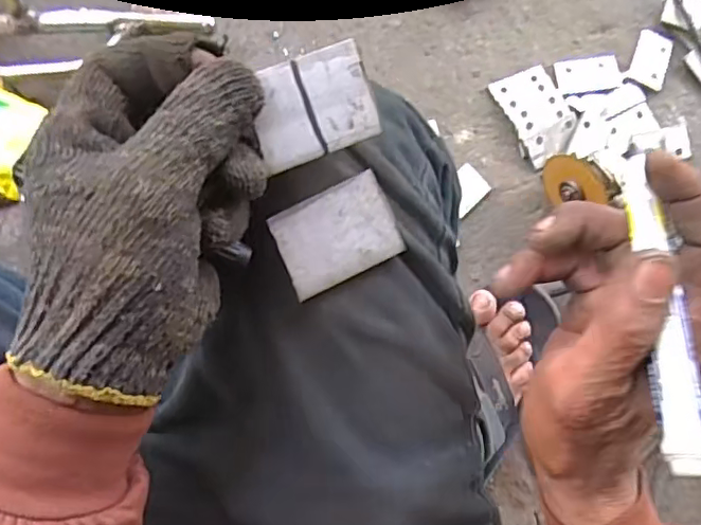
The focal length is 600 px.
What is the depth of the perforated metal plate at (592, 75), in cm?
68.3
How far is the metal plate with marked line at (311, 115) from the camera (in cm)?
24.3
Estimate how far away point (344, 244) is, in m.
0.263
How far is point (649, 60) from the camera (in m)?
0.695
